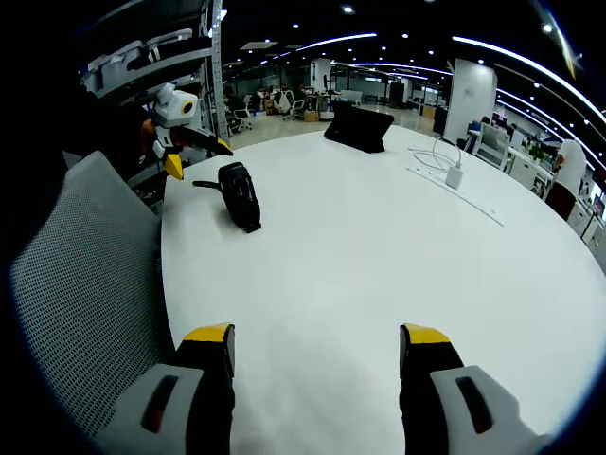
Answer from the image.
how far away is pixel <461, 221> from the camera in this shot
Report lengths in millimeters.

Estimated at 307 mm.

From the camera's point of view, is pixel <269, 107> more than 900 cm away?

nope

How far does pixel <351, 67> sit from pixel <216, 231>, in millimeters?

6923 mm or so.

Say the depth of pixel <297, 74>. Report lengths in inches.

190.5 in, roughly.

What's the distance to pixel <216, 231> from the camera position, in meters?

Close to 0.294 m.

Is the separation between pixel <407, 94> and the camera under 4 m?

nope

